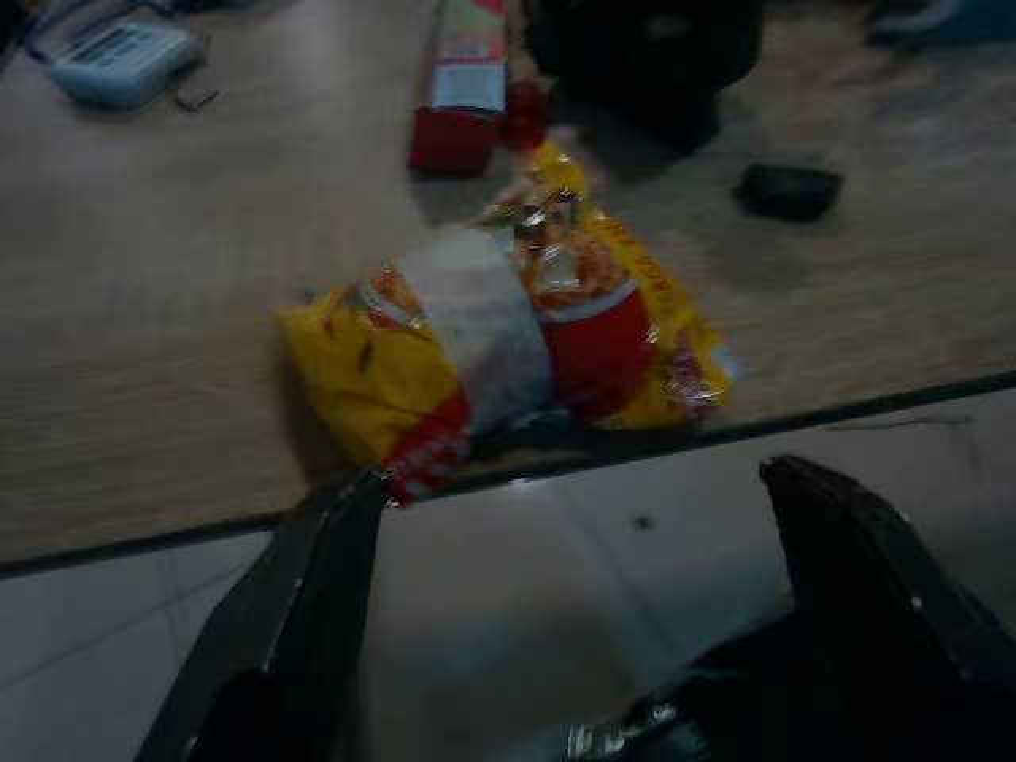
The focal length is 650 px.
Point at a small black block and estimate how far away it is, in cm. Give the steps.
Pixel: (789, 189)
Opposite edges: (736, 187), (836, 199)
Apparent size = sqrt((836 - 736)^2 + (199 - 187)^2) = 101 px
Real size ≈ 4.4 cm
Distance = focal length * real size / apparent size = 650 * 4.4 / 101 = 28.3 cm
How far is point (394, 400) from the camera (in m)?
0.20
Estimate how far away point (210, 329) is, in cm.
25.7
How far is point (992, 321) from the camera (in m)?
0.24
